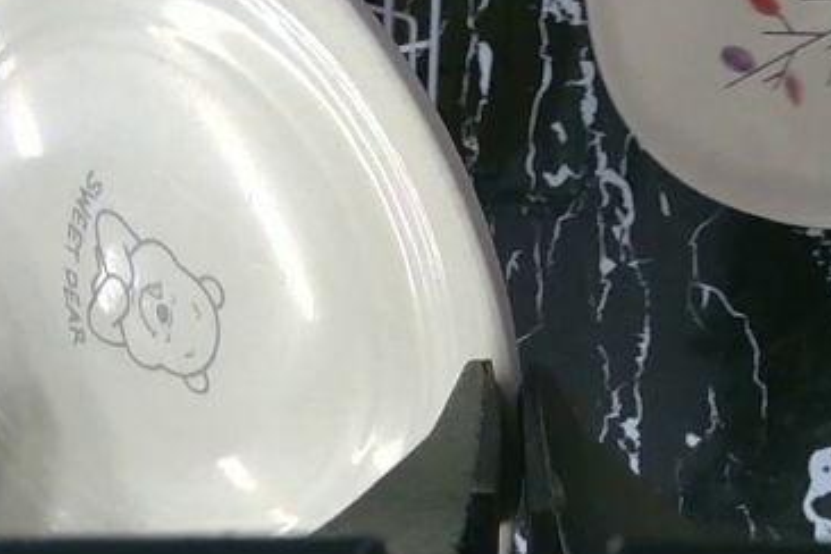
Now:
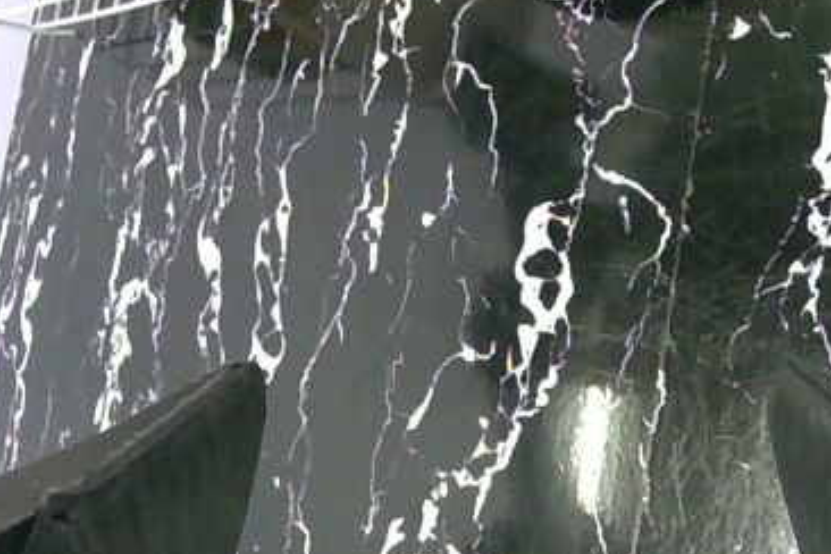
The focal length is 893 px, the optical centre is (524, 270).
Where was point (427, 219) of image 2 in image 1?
[692, 439]
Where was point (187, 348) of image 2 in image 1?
hidden
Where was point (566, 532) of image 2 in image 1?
out of view
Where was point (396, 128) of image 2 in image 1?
[639, 341]
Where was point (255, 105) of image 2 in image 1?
hidden
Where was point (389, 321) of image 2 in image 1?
hidden
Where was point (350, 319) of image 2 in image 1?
hidden
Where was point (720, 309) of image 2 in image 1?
out of view
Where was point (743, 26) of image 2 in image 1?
out of view
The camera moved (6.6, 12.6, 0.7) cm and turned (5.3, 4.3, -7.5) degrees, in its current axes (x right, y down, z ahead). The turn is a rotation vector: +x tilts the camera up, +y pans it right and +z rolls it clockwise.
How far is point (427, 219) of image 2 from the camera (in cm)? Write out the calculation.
Match in image 1: (692, 439)
Lens distortion: small
Without the rotation = (692, 439) rotated by (-5.3, -4.3, 7.5) degrees = (598, 540)
Parallax in y = 540 - 219 = 321 px
Pixels from centre = 540 - 270 = 270 px
Depth = (focal length * move down - pixels from centre * move ahead) / parallax = (893 * 12.6 - 270 * 0.7) / 321 = (11251.8 - 189) / 321 = 11062.8 / 321 = 34.5 cm
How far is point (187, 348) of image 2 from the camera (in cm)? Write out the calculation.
Match in image 1: hidden, so can't triangulate
Depth ≈ 44.2 cm
